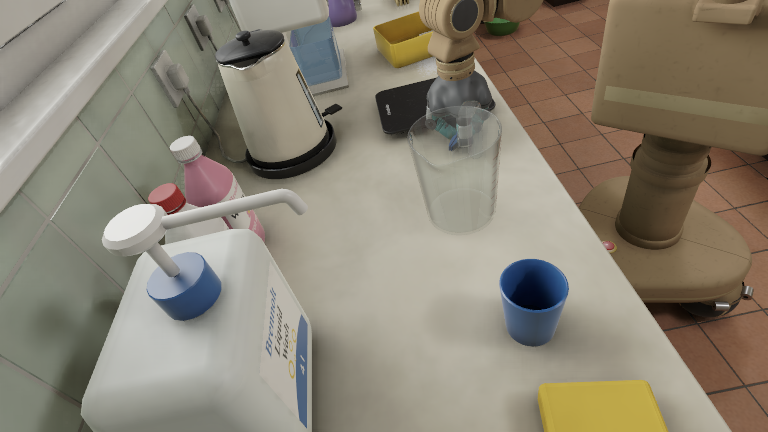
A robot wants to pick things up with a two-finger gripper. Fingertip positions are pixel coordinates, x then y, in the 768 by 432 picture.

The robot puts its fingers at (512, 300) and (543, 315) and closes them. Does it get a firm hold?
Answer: No

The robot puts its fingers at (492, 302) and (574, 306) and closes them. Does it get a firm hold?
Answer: Yes

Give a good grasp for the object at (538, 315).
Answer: [[489, 295], [577, 307]]

